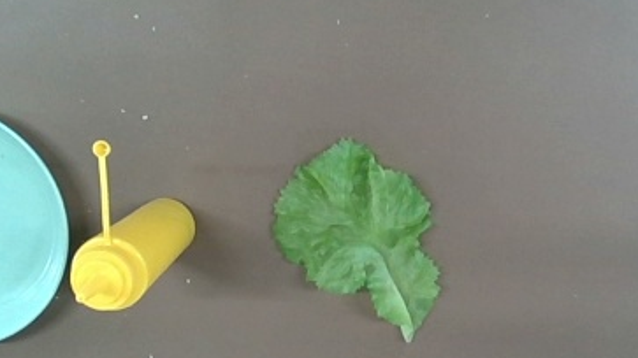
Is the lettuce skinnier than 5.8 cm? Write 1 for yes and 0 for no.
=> 0
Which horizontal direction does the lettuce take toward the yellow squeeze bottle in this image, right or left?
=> Left
